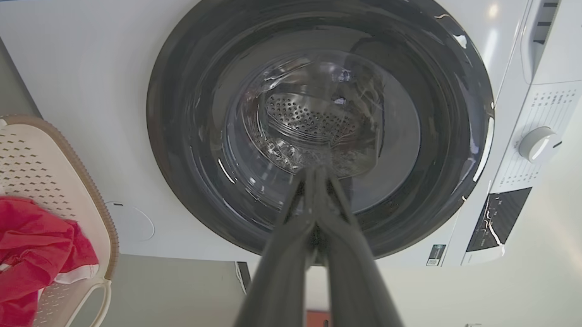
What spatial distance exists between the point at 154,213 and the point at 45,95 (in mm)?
271

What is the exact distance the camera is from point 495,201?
504 mm

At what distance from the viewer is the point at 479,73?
0.337 metres

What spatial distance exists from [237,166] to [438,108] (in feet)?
1.056

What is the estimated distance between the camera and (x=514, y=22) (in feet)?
1.070

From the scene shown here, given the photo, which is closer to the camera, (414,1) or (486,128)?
(414,1)

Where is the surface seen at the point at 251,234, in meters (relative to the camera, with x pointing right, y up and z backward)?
(-0.067, -0.124, -0.571)

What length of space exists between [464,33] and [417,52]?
5.4cm

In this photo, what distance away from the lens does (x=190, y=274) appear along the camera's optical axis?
1.107 m

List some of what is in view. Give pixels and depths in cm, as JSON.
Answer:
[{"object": "basket", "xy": [23, 165], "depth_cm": 43.7}]

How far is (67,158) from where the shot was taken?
43.7 cm

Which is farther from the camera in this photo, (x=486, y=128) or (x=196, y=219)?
(x=196, y=219)

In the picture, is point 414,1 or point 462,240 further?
point 462,240

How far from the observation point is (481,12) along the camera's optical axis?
32.4cm

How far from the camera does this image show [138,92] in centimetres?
46.3

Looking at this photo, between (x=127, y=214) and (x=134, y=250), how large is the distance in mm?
117

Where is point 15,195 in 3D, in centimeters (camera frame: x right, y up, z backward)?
(-39.7, -4.6, -47.4)

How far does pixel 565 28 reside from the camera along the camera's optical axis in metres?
0.321
